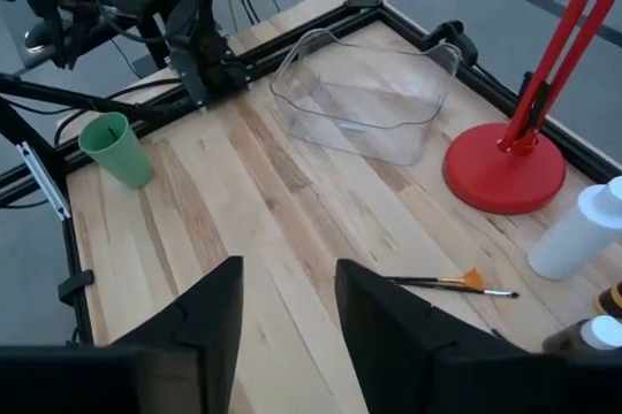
How wide does the green cup at (108,139) measure (cm)? Just the number.
=> 7.4
Length of the green cup at (108,139) (cm)? Just the number.
=> 13.0
Depth reading at the green cup at (108,139) (cm)? Just the number.
=> 64.2
